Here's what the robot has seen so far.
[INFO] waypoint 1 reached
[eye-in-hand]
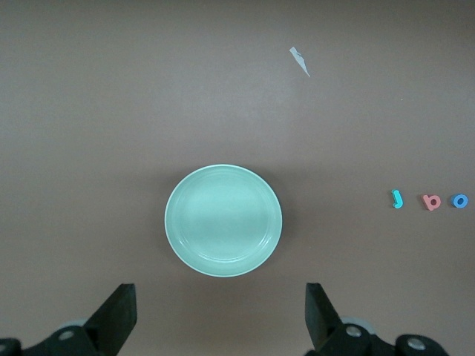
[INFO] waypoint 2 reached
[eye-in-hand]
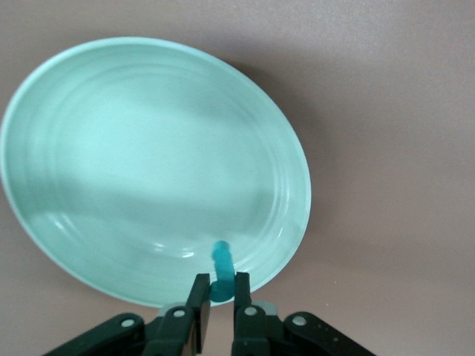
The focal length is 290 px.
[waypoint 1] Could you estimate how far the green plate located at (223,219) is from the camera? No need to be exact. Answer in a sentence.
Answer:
The green plate located at (223,219) sits about 20 inches away.
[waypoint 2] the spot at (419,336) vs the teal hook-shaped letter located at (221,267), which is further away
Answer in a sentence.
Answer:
My answer is the spot at (419,336).
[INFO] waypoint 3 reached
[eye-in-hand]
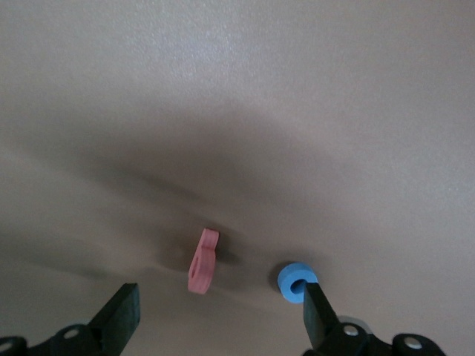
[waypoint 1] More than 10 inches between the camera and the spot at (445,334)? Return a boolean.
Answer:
true
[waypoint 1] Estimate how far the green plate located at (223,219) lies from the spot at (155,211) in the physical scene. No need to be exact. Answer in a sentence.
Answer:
I'd say 5 inches.
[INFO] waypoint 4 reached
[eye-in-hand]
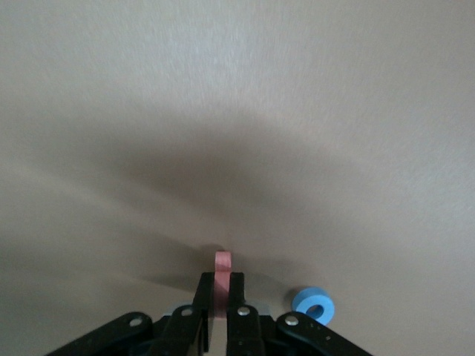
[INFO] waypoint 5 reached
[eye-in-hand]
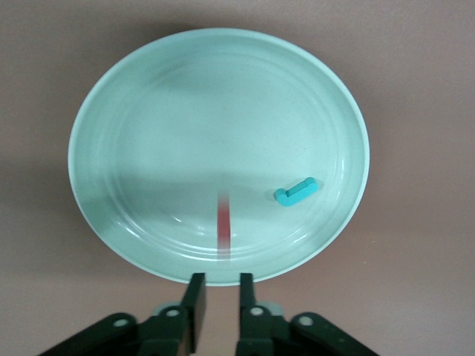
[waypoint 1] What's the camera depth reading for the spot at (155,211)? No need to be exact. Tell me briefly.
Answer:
20 inches from the camera.
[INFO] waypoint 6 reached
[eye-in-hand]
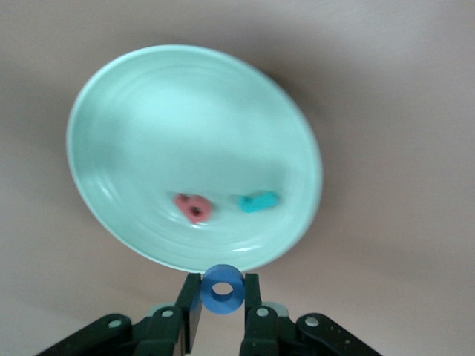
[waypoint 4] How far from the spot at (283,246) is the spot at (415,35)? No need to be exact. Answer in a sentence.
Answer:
I'd say 5 inches.
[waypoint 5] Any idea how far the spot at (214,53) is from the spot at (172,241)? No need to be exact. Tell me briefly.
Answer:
Just about 6 inches.
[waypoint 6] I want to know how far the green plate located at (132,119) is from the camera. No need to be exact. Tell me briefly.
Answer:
Roughly 9 inches from the viewpoint.
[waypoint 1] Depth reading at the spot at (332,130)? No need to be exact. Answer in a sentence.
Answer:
The spot at (332,130) sits about 19 inches away.
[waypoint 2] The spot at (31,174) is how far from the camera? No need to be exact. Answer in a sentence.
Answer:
I'd say 7 inches.
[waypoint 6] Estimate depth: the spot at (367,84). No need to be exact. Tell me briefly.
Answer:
8 inches, roughly.
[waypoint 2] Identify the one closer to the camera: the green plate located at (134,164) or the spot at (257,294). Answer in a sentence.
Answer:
The nearer one is the green plate located at (134,164).
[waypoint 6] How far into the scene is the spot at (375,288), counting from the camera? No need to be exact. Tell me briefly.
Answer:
Estimated at 11 inches.
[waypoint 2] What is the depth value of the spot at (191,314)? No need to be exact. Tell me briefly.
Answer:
Looks like 5 inches.
